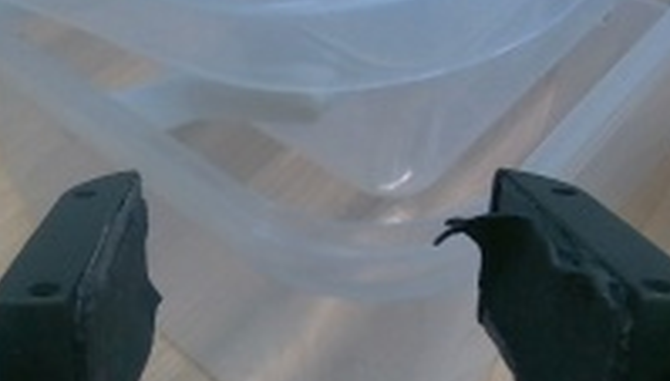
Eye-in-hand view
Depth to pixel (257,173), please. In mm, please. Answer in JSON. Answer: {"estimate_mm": 282}
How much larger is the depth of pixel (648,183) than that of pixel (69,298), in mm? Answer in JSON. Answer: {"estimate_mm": 198}
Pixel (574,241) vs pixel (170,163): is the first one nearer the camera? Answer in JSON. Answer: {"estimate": true}
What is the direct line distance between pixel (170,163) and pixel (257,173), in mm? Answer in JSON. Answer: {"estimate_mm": 123}
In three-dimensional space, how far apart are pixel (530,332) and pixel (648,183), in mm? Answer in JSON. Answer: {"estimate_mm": 196}
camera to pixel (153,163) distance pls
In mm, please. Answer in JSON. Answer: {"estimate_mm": 161}
